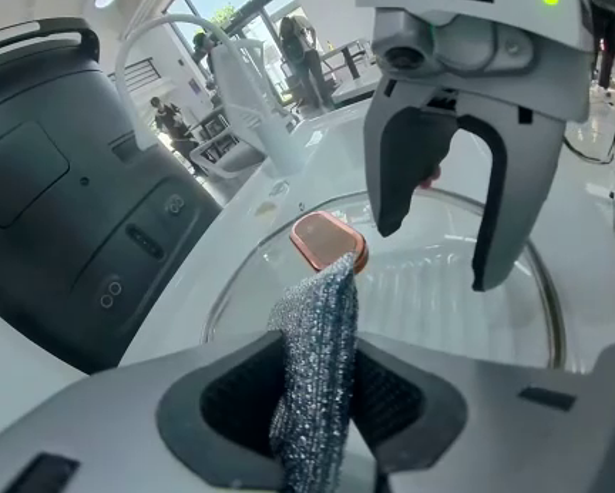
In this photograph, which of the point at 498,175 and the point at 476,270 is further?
the point at 476,270

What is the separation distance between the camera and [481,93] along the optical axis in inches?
2.45

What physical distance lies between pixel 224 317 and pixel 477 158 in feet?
1.24

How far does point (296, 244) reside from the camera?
0.490 ft

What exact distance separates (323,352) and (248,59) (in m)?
1.25

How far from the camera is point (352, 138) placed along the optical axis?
53.0cm

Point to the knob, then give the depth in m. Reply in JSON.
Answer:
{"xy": [326, 241], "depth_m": 0.136}

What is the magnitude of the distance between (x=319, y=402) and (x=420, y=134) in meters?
0.17

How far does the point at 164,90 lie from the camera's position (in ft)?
14.97

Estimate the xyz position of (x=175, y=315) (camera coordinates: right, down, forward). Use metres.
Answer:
(-0.178, 0.098, 0.262)

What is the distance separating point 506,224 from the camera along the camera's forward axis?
0.256ft

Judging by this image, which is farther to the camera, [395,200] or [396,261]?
[396,261]

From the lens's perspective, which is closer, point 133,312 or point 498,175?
point 498,175

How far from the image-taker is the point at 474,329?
13.4 cm

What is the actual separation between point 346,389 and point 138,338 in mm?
302

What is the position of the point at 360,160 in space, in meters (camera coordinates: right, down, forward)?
(0.149, -0.238, 0.549)

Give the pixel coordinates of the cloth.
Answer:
[315,348]

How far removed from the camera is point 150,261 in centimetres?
36.6

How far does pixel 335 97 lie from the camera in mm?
838
